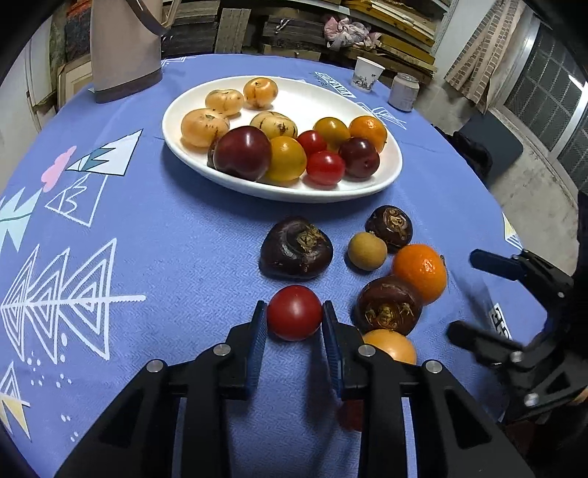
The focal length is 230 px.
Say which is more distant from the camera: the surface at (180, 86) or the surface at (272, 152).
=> the surface at (180, 86)
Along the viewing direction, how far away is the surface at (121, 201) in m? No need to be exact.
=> 0.15 meters
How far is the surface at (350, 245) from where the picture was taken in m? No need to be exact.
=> 0.16 meters
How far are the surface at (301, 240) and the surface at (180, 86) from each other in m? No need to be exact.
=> 0.38 meters
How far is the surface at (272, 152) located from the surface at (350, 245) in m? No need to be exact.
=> 0.09 meters
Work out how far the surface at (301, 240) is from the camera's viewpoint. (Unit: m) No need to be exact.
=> 0.14 meters
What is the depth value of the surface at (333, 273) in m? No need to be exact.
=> 0.16 meters
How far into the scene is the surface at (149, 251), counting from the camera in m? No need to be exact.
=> 0.13 meters
